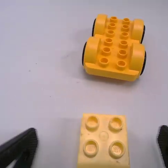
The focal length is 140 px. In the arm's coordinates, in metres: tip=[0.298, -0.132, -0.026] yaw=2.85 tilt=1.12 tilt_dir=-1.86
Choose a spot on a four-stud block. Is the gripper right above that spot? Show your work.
Four-stud block: pixel (103, 140)
Going straight down, the gripper lands at: (97, 134)
Offset right in the image ≈ 0.004 m
Offset up in the image ≈ -0.005 m
Image right, in the arm's axes = (cos(yaw), sin(yaw)) = (cos(2.85), sin(2.85)) = (-0.958, 0.287)
Image up, in the arm's axes = (-sin(yaw), cos(yaw)) = (-0.287, -0.958)
Move = offset right · image right + offset up · image up = 0.004 · (-0.958, 0.287) + (-0.005) · (-0.287, -0.958) = (-0.002, 0.006) m
Target = tip + move = (0.298, -0.132) + (-0.002, 0.006) = (0.296, -0.126) m
Distance to move = √((-0.002)² + 0.006²) = 0.006 m
Lined up (within 0.02 m)? 0.006 < 0.02, so yes
